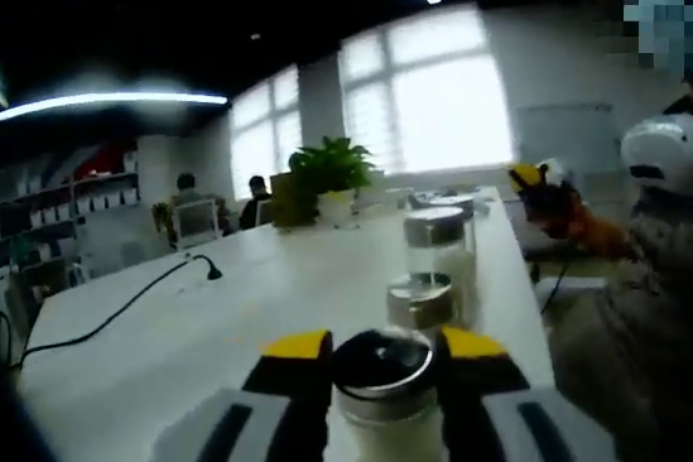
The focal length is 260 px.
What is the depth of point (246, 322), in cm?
29.9
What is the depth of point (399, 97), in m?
2.580
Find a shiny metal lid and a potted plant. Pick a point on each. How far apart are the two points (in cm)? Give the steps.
Shiny metal lid: at (431, 226), depth ≈ 21.8 cm
Potted plant: at (332, 169), depth ≈ 107.2 cm
Offset in the image plane ≈ 32.8 cm
Depth offset = 107.2 - 21.8 = 85.4 cm
Distance = √(offset in the image plane² + depth offset²) = √(32.8² + 85.4²) = 91.5 cm
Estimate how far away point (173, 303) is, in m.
0.352
